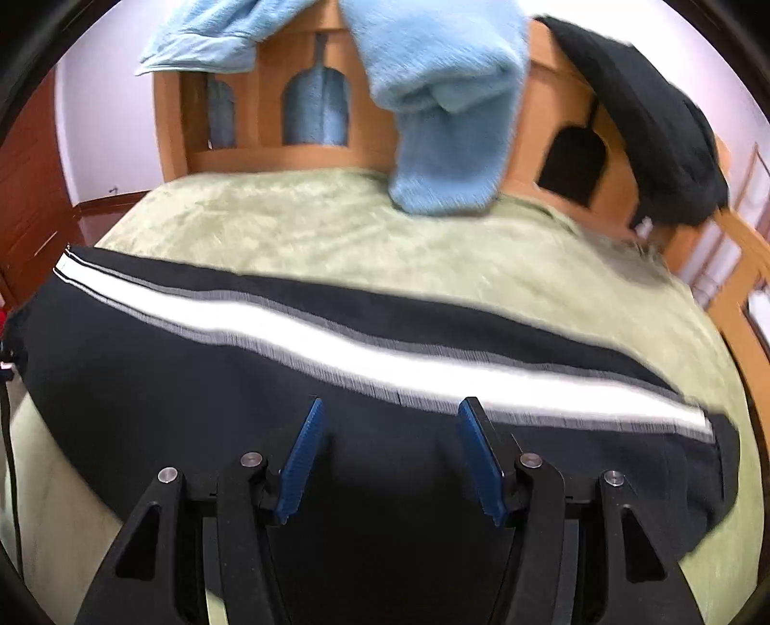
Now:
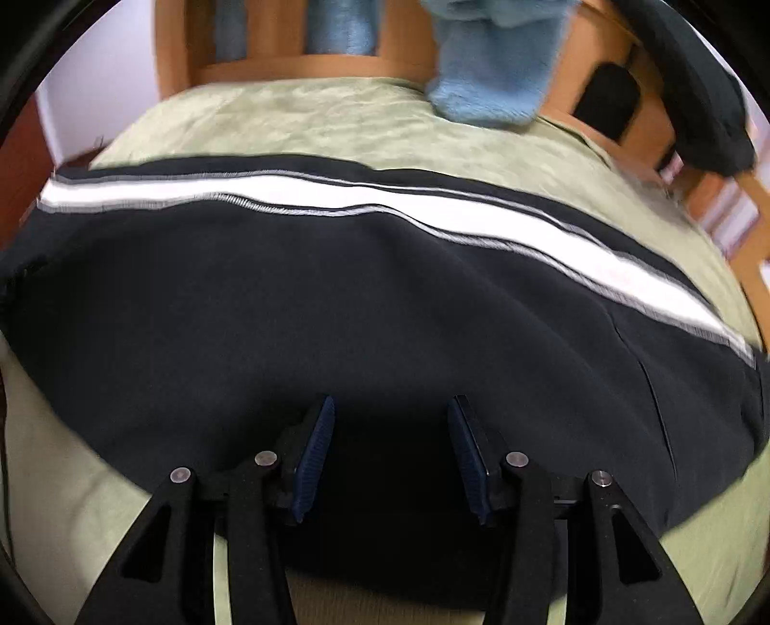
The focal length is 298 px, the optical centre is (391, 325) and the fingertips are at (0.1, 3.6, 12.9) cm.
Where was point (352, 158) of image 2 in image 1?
[303, 273]
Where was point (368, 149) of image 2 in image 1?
[319, 260]
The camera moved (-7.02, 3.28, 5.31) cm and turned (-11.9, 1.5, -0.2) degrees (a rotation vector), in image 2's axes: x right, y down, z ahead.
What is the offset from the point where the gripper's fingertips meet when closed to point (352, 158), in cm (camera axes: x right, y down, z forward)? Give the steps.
In image 1: (303, 273)
Lens distortion: significant, but it mostly cancels in the depth
Without the rotation = (303, 273) rotated by (11.9, -1.5, 0.2) degrees = (289, 205)
Disparity in x = 289 − 352 = -63 px
Pixels from centre = 289 − 391 = -102 px
Depth = (focal length × move right − pixels from centre × move ahead) / disparity = (298 × (-7.02) − (-102) × 5.31) / (-63) = (-2091.96 − (-541.62)) / (-63) = -1550.34 / (-63) = 24.6 cm
Right of the camera ≈ -3.7 cm
Down from the camera ≈ -15.8 cm
Offset = (right, down, depth) − fingertips = (-3.7, -15.8, 24.6) − (0.1, 3.6, 12.9) = (-3.8, -19.4, 11.7) cm
Would the fingertips close on that exact spot? no
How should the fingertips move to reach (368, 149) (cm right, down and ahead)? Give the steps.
In image 1: (319, 260)
Lens distortion: significant, but it mostly cancels in the depth
Without the rotation = (319, 260) rotated by (11.9, -1.5, 0.2) degrees = (306, 190)
Disparity in x = 306 − 368 = -62 px
Pixels from centre = 306 − 391 = -85 px
Depth = (focal length × move right − pixels from centre × move ahead) / disparity = (298 × (-7.02) − (-85) × 5.31) / (-62) = (-2091.96 − (-451.35)) / (-62) = -1640.61 / (-62) = 26.5 cm
Right of the camera ≈ -2.4 cm
Down from the camera ≈ -18.1 cm
Offset = (right, down, depth) − fingertips = (-2.4, -18.1, 26.5) − (0.1, 3.6, 12.9) = (-2.5, -21.7, 13.6) cm
Would the fingertips close on that exact spot? no
